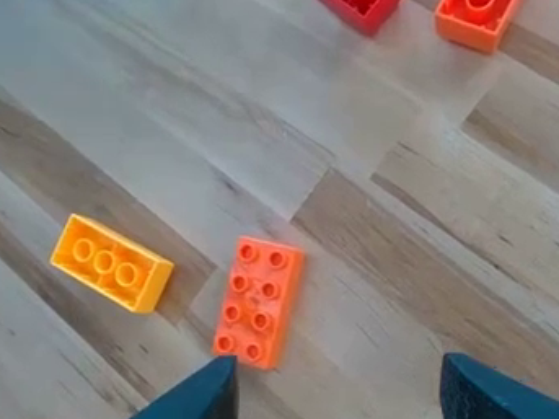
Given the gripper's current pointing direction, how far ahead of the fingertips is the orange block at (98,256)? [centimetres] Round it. about 19 cm
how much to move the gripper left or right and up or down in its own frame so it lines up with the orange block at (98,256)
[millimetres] 119 mm to the left, 32 mm down
